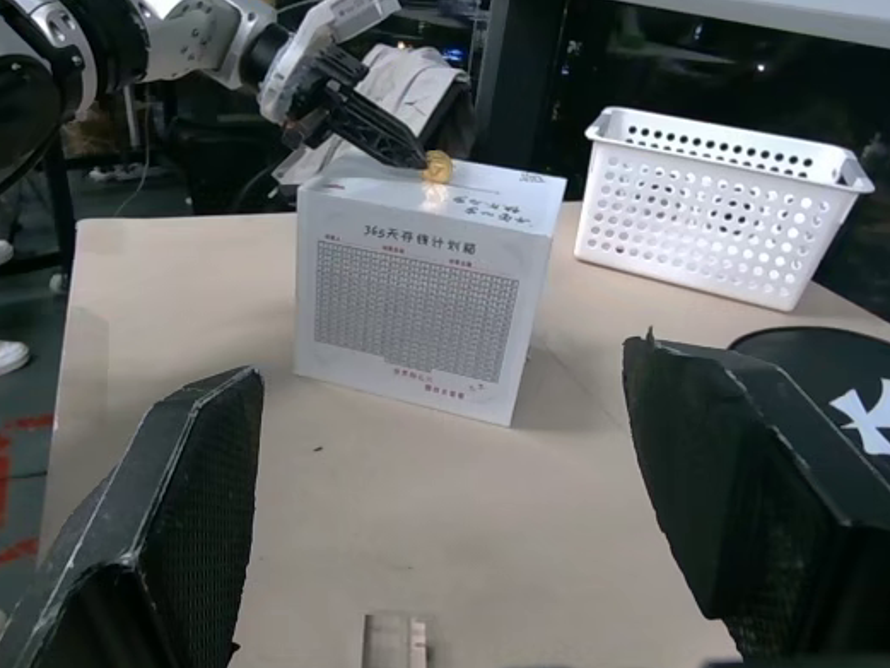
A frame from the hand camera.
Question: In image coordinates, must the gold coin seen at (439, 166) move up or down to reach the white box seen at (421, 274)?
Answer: down

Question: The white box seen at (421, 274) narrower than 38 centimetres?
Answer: Yes.

